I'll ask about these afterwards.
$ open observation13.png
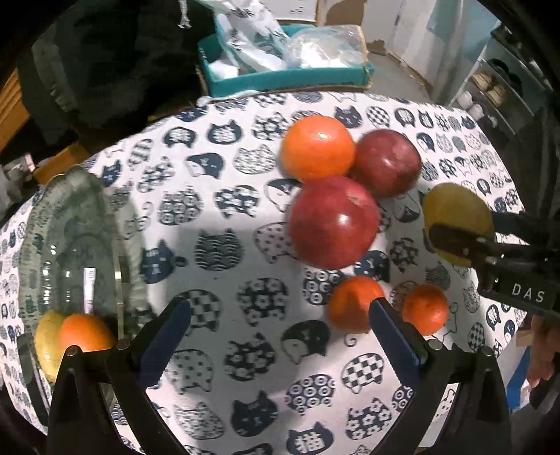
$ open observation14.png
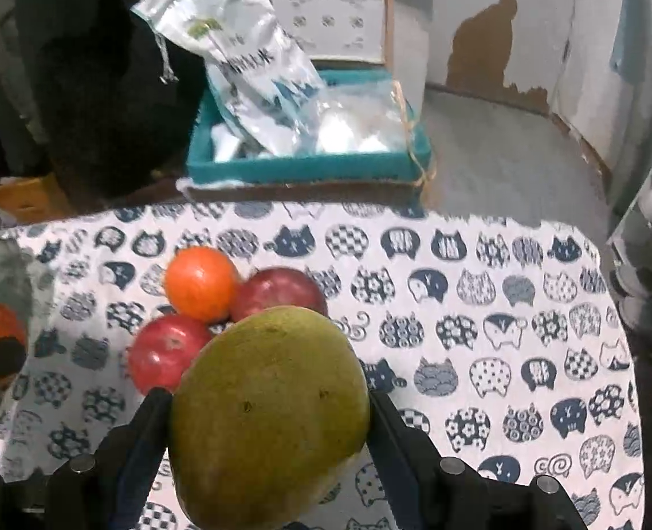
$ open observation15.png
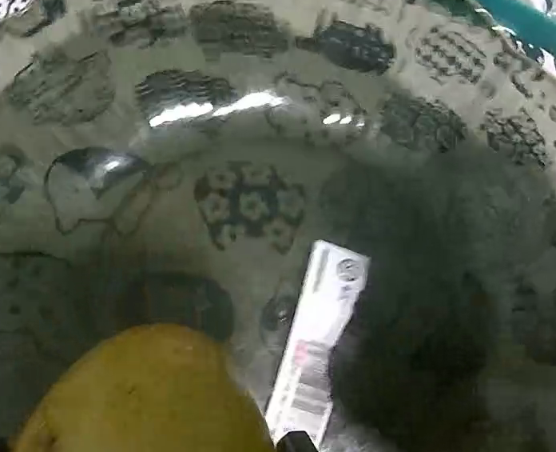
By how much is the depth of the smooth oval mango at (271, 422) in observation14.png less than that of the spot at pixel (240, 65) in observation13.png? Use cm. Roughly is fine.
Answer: 26 centimeters
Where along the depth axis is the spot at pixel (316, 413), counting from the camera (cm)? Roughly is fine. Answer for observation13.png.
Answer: About 13 centimeters
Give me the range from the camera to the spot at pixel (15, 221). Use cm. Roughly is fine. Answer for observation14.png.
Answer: About 76 centimeters
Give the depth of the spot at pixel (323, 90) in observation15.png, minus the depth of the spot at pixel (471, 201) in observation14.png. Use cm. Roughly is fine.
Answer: -79 centimeters
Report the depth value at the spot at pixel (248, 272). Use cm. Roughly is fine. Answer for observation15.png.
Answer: About 17 centimeters
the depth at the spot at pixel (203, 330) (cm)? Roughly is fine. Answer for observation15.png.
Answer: About 16 centimeters
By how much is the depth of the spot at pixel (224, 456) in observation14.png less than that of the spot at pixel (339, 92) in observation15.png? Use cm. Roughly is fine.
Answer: 13 centimeters
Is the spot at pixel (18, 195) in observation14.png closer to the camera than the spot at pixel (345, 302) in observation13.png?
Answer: No
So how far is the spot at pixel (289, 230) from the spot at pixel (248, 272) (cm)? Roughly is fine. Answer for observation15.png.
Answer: About 2 centimeters
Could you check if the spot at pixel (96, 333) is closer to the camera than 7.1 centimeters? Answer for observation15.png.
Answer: No
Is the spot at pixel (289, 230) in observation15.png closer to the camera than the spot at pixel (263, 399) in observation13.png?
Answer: No
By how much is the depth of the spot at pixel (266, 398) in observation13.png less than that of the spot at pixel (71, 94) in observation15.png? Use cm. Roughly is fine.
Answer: 5 centimeters
